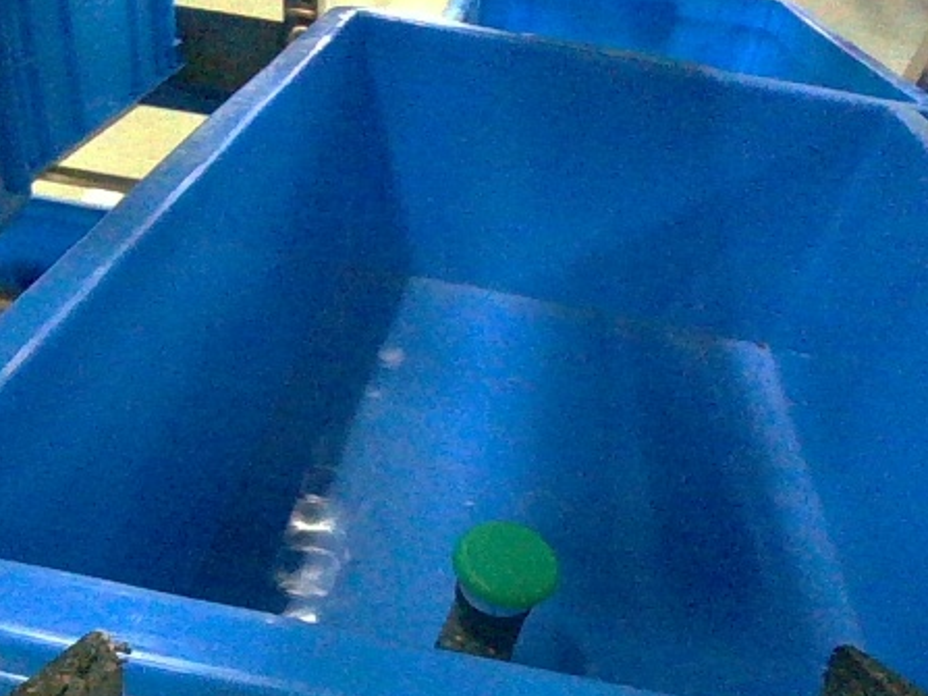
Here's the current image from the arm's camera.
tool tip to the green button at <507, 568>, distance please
about 197mm
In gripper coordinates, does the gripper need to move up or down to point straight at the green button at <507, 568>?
down
